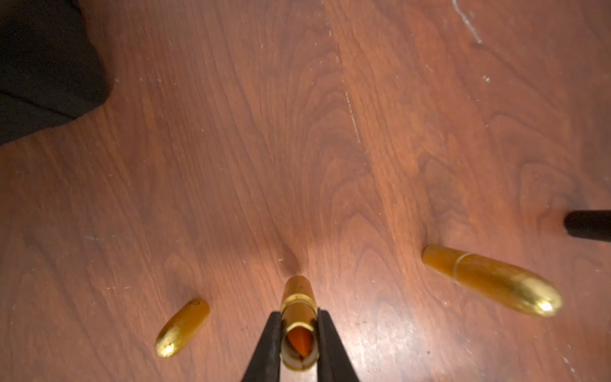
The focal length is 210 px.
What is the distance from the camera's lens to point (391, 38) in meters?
0.163

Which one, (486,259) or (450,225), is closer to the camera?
(486,259)

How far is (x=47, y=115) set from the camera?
0.456 ft

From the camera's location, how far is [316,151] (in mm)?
161

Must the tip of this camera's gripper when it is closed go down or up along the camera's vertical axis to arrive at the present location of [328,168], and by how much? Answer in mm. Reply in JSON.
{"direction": "up", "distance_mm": 70}

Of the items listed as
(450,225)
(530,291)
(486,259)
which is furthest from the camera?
(450,225)

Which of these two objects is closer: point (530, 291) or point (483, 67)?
point (530, 291)

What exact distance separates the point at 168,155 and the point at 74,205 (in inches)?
3.11

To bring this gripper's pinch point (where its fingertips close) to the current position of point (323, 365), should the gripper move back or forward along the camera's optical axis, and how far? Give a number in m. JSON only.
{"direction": "back", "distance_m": 0.029}

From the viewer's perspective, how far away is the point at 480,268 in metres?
0.114

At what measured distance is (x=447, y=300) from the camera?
6.19 inches

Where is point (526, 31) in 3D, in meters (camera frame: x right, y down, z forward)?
(0.171, -0.117, 0.162)

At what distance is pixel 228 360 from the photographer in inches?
6.15

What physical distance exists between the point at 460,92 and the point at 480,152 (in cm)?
4.5

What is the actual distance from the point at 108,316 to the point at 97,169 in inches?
4.04

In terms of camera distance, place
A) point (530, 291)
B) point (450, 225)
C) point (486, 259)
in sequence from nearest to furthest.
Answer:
1. point (530, 291)
2. point (486, 259)
3. point (450, 225)

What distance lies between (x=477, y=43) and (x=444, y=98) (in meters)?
0.047

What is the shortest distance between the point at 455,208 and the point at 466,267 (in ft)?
0.177

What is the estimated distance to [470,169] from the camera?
160mm

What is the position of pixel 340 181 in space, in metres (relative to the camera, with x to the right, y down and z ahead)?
(0.030, -0.010, 0.160)

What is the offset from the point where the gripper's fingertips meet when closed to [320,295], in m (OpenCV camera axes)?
(0.014, 0.018, 0.062)

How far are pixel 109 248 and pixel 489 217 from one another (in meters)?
0.284

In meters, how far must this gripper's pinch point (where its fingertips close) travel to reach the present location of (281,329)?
0.015

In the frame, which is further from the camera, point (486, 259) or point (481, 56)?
point (481, 56)

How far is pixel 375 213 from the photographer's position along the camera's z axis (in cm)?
15.9

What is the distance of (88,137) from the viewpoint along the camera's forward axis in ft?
0.534

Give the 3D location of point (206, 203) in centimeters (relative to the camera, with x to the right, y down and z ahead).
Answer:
(-7.1, 0.5, 16.0)
